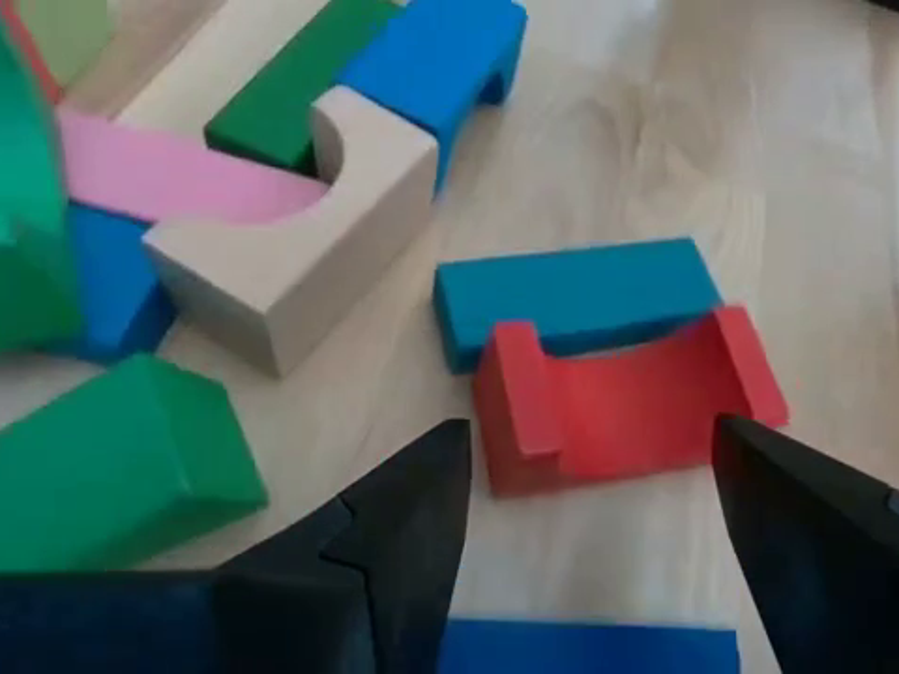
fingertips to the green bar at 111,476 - 3.3 inches to the left, 0.1 inches down, 0.3 inches back
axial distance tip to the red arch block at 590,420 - 1.1 inches
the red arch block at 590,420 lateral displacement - 0.1 inches to the right
